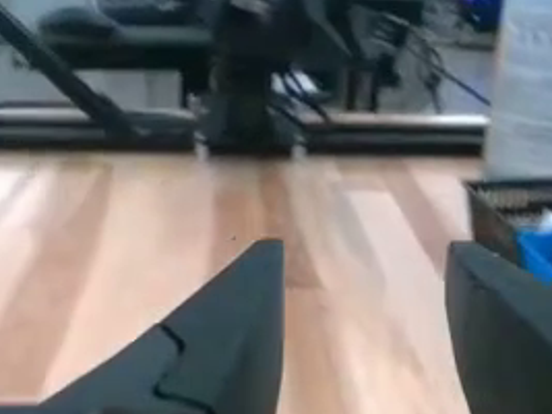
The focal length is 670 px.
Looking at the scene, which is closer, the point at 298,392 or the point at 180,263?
the point at 298,392

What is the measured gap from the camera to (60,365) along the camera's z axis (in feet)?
1.317

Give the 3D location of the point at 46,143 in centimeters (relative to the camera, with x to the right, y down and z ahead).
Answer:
(-25.4, -7.1, 75.0)

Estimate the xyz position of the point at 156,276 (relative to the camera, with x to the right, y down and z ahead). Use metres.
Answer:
(-0.087, 0.050, 0.499)

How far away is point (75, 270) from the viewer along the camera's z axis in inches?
19.81

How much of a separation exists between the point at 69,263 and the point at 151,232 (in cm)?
7.7

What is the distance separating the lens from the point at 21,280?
485 millimetres

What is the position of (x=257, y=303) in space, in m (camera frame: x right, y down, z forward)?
(-0.002, 0.012, 0.083)

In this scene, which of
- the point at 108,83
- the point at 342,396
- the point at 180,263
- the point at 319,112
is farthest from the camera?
the point at 108,83

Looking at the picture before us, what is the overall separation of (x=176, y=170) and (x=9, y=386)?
0.346m

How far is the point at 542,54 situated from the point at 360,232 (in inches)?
10.31

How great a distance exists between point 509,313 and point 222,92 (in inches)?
26.82

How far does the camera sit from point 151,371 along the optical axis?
0.218ft

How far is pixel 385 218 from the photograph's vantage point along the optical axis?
618 mm

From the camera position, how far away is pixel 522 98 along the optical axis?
66.7 centimetres

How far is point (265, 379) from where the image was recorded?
0.288 feet

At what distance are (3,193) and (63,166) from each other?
82 millimetres

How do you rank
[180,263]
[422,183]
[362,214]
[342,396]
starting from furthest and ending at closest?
[422,183]
[362,214]
[180,263]
[342,396]

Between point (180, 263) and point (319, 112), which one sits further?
point (319, 112)

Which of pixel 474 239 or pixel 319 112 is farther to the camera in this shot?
pixel 319 112

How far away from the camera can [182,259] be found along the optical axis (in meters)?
0.524

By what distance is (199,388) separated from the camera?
63 mm

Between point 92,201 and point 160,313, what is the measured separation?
19.8 cm
